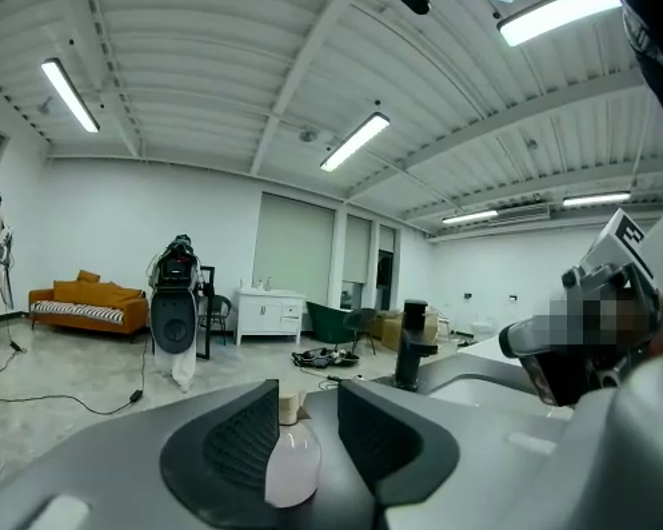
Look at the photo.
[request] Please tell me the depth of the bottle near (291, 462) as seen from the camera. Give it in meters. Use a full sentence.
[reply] In camera coordinates, the bottle near (291, 462) has a depth of 0.11 meters.
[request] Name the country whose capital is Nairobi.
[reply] Nairobi is the capital of Kenya.
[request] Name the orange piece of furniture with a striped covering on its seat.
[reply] It is a sofa.
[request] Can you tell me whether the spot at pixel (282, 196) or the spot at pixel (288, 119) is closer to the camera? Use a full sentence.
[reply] Of the spot at pixel (282, 196) and the spot at pixel (288, 119), the lower depth value goes to the spot at pixel (288, 119).
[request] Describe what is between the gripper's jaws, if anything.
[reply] A translucent, pale pinkish bottle-like object with a beige top is between the jaws.
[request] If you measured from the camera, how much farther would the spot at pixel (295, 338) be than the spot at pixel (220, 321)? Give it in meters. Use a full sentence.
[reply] Relative to the camera, the spot at pixel (295, 338) is deeper than the spot at pixel (220, 321) by 0.53 meters.
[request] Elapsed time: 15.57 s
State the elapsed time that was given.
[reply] The elapsed time is 15.57 seconds.
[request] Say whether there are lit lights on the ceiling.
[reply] Yes, there are.
